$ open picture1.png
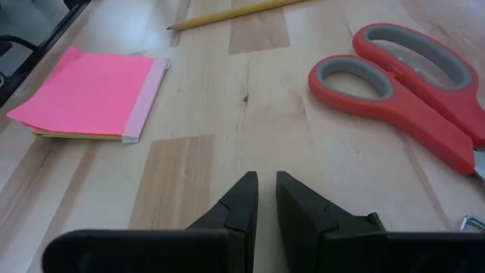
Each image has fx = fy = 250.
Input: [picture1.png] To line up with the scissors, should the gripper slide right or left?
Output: right
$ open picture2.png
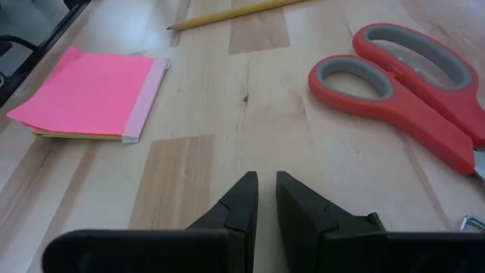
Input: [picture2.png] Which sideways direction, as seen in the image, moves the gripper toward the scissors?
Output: right
